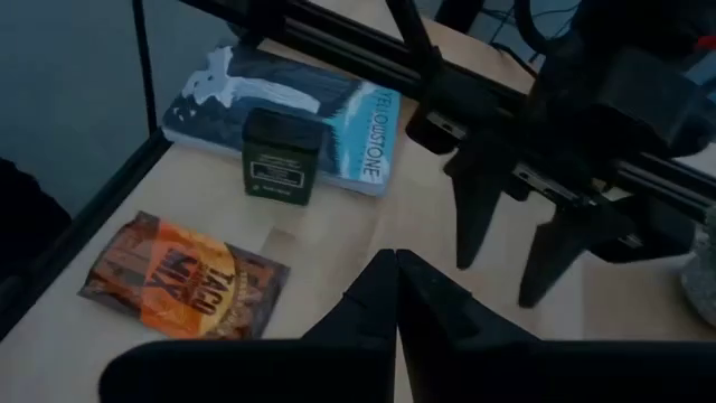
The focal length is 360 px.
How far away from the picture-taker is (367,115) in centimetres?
40.0

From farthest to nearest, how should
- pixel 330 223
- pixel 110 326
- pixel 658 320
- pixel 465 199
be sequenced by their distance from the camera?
pixel 658 320 → pixel 330 223 → pixel 110 326 → pixel 465 199

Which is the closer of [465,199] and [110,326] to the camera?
[465,199]

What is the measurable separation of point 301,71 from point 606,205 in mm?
331

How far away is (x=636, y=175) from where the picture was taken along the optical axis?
0.45 meters

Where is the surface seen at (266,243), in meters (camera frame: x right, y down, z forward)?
(-0.079, 0.035, 0.309)

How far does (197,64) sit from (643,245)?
44.2 centimetres

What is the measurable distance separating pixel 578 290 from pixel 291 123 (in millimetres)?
320

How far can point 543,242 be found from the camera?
9.44 inches

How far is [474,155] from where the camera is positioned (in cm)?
22.3

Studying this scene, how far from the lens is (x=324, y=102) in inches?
15.71

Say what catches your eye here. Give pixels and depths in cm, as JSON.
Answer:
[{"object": "taco packet", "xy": [185, 278], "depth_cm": 26.6}]

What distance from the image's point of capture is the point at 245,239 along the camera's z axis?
0.31m

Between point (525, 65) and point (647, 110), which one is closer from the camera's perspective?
point (647, 110)

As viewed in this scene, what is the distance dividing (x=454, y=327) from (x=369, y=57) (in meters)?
0.43

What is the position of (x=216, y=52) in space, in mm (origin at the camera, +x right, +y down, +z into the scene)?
(-159, -166, 399)

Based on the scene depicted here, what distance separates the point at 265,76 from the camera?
40.0 centimetres

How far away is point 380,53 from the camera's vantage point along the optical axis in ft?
1.48
